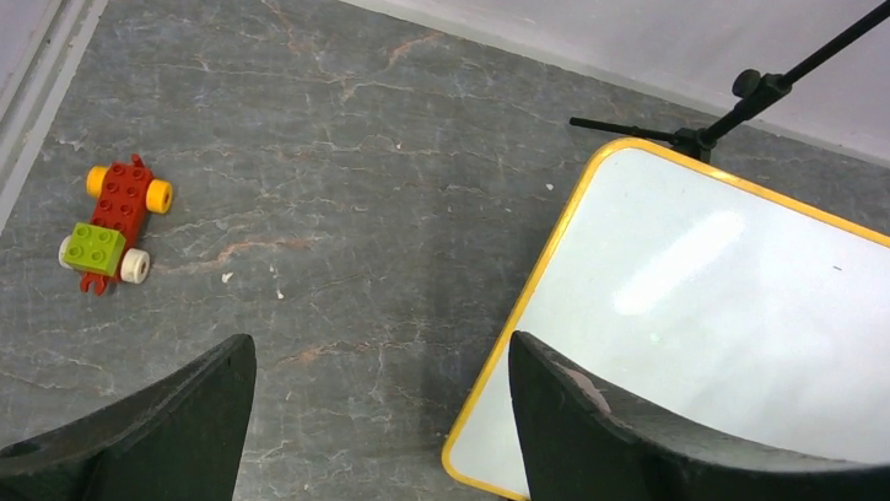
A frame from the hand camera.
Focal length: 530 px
Input: Must the jaws be moved left so they line up with the whiteboard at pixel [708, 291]? Write 1 for yes and 0 for no.
Output: 0
Input: Along the line the hand is pointing, how far ahead of the fingertips does the whiteboard lie? Report lengths in cm. Just the number.
Output: 13.0
